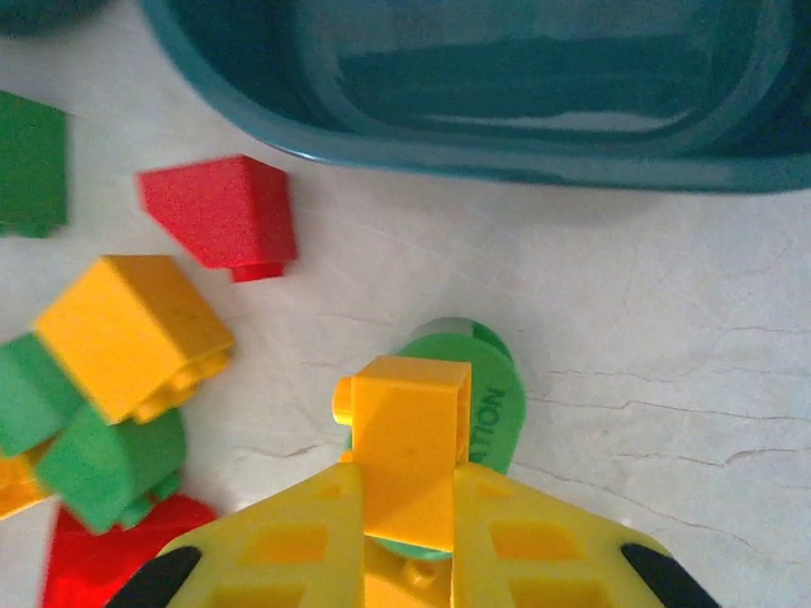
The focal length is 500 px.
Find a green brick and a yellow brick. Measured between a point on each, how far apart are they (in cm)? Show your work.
Green brick: pixel (32, 127), depth: about 15.4 cm
Yellow brick: pixel (133, 335), depth: about 13.9 cm
Offset in the image plane: about 7.6 cm
Depth offset = 15.4 - 13.9 = 1.5 cm
Straight-line distance = sqrt(offset in the image plane^2 + depth offset^2) = sqrt(7.6^2 + 1.5^2) = 7.7 cm
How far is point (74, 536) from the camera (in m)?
0.15
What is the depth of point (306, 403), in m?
0.17
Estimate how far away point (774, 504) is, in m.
0.15
